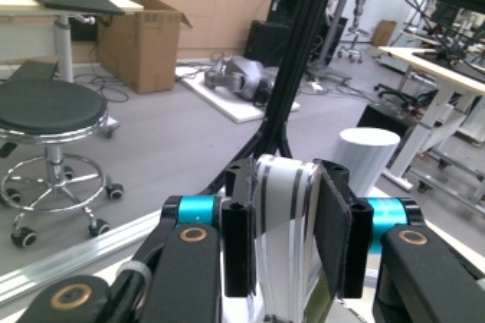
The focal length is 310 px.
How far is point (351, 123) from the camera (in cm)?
258.3
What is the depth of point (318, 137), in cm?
219.8
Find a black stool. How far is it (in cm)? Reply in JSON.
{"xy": [46, 113], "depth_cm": 83.0}
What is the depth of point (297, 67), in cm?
126.0
